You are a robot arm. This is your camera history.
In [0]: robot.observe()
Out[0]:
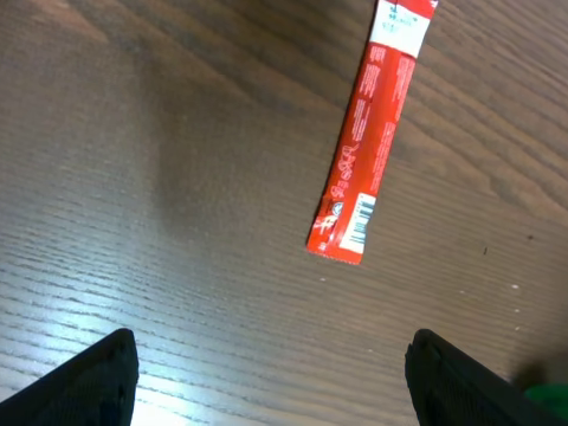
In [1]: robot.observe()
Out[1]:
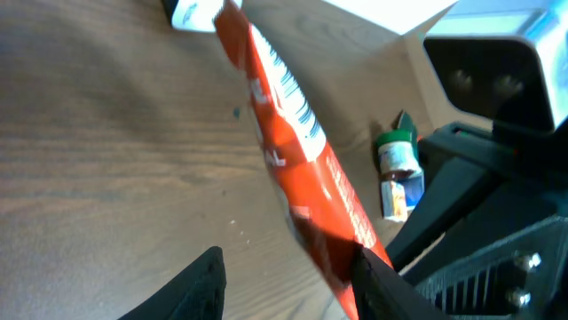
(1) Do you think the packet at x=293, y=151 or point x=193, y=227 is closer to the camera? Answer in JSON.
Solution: {"answer": "packet at x=293, y=151"}
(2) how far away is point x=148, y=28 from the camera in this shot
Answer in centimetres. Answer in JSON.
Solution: {"answer_cm": 33.4}
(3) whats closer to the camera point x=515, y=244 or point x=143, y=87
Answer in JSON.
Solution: {"answer": "point x=515, y=244"}
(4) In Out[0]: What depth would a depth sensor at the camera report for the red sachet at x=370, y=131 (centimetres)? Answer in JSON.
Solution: {"answer_cm": 21.7}
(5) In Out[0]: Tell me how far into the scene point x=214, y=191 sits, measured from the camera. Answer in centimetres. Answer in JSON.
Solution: {"answer_cm": 20.5}
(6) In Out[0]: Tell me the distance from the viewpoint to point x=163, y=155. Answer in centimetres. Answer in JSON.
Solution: {"answer_cm": 19.6}
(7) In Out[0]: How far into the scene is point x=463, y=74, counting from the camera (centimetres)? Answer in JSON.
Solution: {"answer_cm": 24.2}
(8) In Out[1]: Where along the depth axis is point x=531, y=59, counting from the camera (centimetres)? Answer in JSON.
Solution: {"answer_cm": 8.1}
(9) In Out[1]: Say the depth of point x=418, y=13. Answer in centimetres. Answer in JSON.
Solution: {"answer_cm": 85.0}
